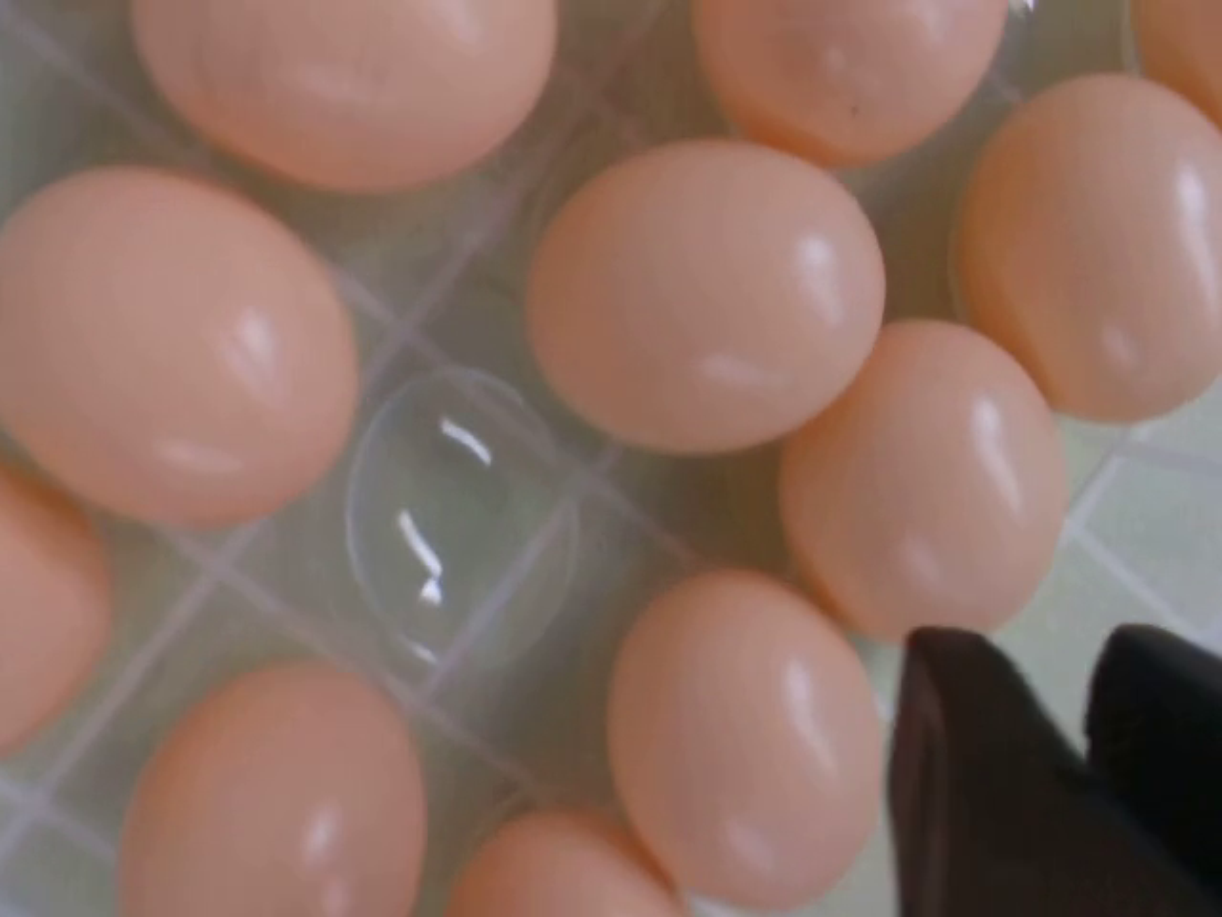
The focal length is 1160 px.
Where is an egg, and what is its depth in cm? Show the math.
Pixel: (707, 291)
Opposite edges: (527, 297), (883, 297)
Size in pixels = 883 - 527 = 356 px
True size ≈ 5.4 cm
Depth = focal length × true size / size in pixels = 1160 × 5.4 / 356 = 17.6 cm
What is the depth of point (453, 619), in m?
0.201
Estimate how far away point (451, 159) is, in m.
0.160
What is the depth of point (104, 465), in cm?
15.0
